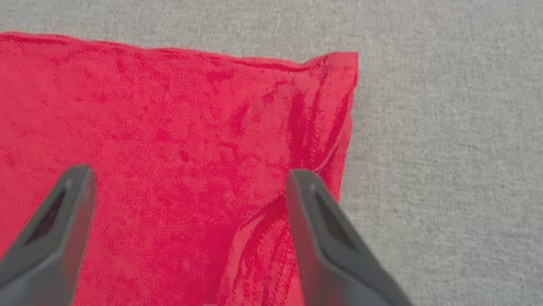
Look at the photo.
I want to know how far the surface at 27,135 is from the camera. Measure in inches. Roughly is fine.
9 in
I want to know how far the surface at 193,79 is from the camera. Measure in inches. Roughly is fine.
10 in
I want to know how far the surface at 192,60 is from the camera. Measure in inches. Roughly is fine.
10 in
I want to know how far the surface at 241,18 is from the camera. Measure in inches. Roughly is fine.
11 in
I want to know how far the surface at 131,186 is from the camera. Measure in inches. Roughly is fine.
9 in
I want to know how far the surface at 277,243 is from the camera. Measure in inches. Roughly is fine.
8 in
